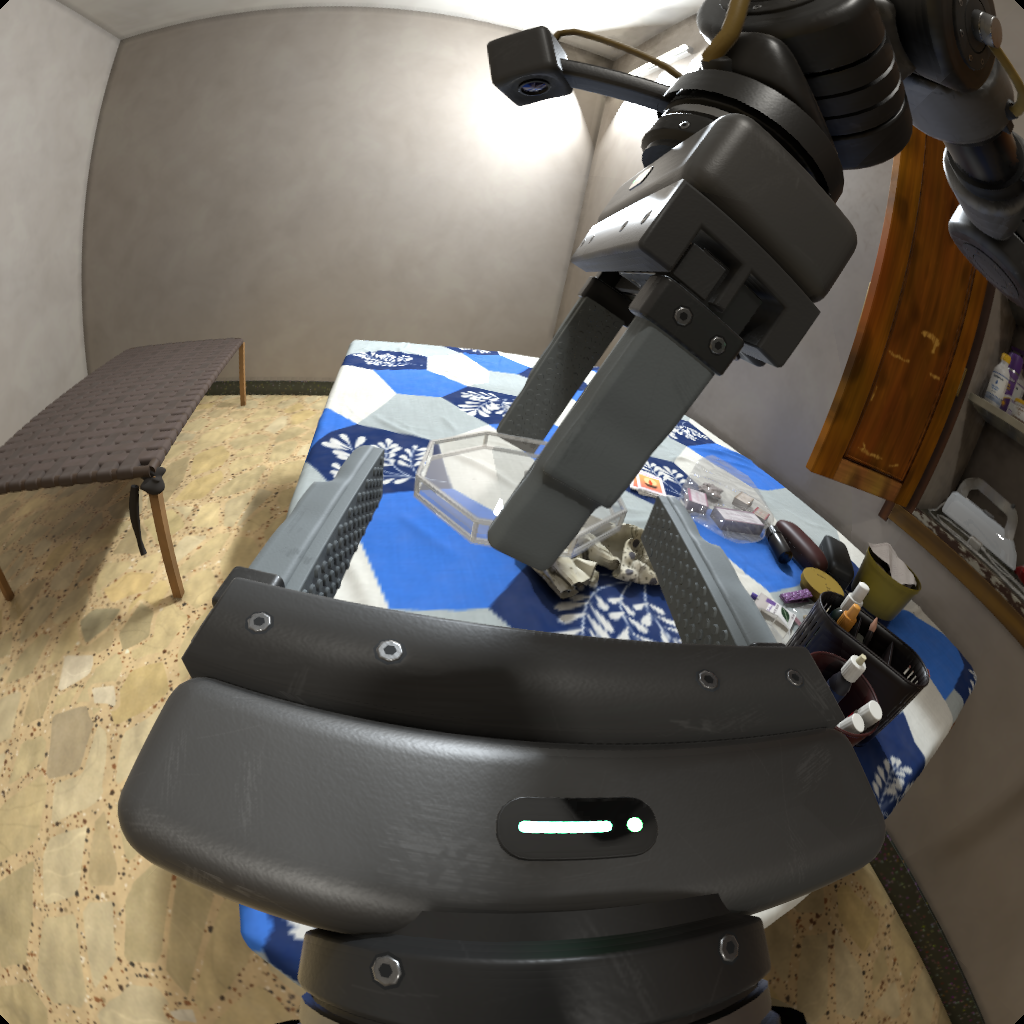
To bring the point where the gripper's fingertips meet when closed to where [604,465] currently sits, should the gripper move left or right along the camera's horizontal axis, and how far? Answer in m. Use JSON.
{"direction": "right", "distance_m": 0.019}

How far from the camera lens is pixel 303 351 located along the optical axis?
2.402 meters

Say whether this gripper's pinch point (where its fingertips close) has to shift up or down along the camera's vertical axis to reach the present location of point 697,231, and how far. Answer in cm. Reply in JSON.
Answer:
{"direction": "up", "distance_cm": 5.3}

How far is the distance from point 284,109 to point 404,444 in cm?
259.1

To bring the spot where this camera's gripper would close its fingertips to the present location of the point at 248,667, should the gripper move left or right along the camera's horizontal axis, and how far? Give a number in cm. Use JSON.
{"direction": "left", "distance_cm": 3.9}

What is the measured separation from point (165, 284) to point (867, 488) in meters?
3.457

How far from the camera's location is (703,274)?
0.079 meters

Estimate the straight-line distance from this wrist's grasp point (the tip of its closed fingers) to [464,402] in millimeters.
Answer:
977

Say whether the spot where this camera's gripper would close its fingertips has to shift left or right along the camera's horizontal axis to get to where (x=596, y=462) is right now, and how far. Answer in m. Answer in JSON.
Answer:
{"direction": "right", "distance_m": 0.017}

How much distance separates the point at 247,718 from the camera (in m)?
0.042

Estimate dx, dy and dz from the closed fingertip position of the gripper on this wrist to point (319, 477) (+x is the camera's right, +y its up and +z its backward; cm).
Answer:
(-31.1, 4.9, -49.1)

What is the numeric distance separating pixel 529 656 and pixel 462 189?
2.850 metres

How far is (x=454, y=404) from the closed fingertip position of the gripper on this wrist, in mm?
947

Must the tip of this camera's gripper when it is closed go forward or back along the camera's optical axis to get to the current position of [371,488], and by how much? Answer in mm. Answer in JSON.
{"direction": "back", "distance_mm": 20}

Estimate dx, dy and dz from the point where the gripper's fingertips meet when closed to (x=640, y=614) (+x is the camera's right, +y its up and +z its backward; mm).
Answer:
(158, -134, -363)

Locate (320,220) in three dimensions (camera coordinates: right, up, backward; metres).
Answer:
(-1.135, 1.727, -1.981)

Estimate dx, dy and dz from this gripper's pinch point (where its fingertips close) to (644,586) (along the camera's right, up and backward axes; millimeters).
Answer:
(177, -107, -411)

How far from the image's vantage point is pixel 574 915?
0.089 feet

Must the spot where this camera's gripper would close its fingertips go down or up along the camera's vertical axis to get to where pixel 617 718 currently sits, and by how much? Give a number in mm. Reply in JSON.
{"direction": "down", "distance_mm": 35}

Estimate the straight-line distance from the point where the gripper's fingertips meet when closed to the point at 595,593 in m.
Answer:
0.410
